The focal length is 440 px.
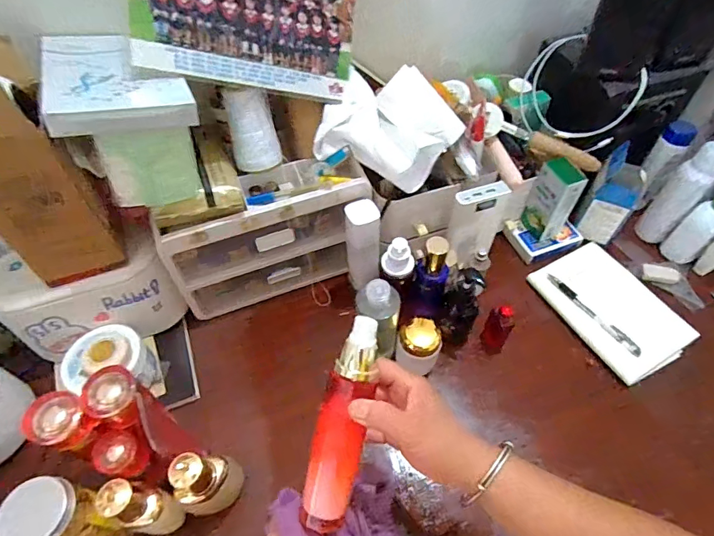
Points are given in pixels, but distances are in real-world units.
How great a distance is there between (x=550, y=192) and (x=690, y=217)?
22.2 cm

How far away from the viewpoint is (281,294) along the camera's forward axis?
0.669m

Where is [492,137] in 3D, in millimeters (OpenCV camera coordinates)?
(198, -191, 647)

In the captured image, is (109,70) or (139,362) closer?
(109,70)

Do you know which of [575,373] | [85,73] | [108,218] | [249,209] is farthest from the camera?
[575,373]

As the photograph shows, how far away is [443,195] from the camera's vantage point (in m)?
0.637

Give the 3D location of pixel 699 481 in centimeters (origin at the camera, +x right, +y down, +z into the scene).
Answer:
(42.0, 26.2, 54.4)

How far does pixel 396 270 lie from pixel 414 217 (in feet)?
0.496

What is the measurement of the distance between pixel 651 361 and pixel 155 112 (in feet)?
2.179

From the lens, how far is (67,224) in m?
0.438

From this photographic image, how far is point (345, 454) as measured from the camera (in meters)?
0.371

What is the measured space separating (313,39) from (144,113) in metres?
0.221

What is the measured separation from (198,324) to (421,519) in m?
0.392

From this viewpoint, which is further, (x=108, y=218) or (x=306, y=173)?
(x=306, y=173)

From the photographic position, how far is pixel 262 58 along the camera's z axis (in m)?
0.496

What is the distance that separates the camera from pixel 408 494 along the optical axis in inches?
19.83

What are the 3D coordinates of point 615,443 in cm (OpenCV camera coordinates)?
(33.6, 22.8, 57.6)

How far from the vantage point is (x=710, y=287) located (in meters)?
0.673

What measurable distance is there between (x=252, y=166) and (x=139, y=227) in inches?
6.15

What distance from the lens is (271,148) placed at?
545 millimetres

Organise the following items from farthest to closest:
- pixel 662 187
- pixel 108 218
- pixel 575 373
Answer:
pixel 662 187 > pixel 575 373 > pixel 108 218

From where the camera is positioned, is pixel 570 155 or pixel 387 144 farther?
pixel 570 155

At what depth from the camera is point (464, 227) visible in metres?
0.627
